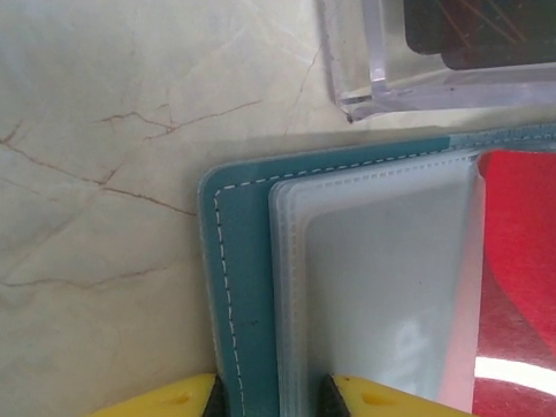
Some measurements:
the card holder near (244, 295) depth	0.083 m
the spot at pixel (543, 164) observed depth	0.097 m
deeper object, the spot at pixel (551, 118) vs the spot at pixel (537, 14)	The spot at pixel (551, 118)
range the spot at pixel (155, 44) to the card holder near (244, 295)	0.045 m
